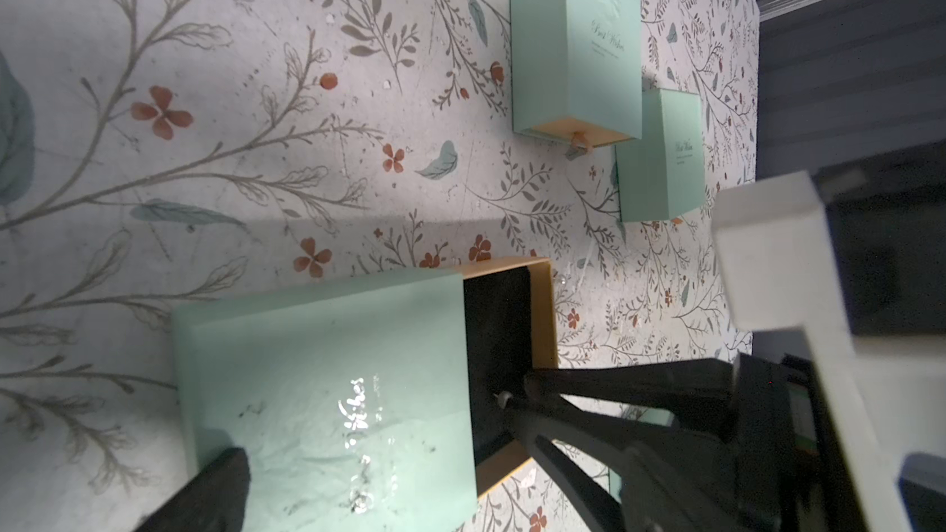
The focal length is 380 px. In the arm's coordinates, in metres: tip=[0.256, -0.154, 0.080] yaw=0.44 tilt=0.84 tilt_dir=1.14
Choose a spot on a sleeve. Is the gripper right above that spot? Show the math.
Sleeve: at (324, 404)
Going straight down, the gripper lands at: (376, 432)
Gap right in the image ≈ -0.017 m
Gap up in the image ≈ 0.011 m
Image right, in the arm's axes = (cos(yaw), sin(yaw)) = (cos(0.44), sin(0.44)) = (0.905, 0.426)
Image up, in the arm's axes = (-sin(yaw), cos(yaw)) = (-0.426, 0.905)
Move = gap right · image right + gap up · image up = -0.017 · (0.905, 0.426) + 0.011 · (-0.426, 0.905) = (-0.020, 0.003) m
Target = tip + move = (0.256, -0.154) + (-0.020, 0.003) = (0.236, -0.151) m
Distance to move = √((-0.020)² + 0.003²) = 0.02022 m
Lined up (within 0.02 m)? 0.02022 ≥ 0.02, so no
